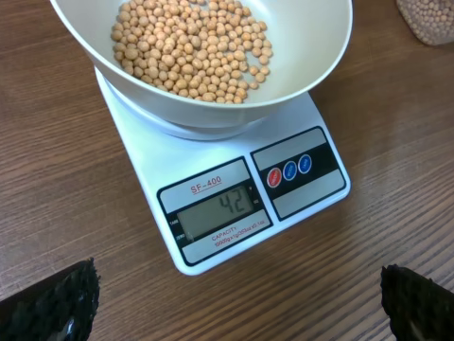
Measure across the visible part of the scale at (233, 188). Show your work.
True size ≈ 14.9 cm
Edges: (137, 176), (311, 101)
Size in the image = √((311 - 137)² + (176 - 101)²) = 189 px
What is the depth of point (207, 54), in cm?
20.7
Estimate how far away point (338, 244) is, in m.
0.25
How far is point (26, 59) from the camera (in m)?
0.23
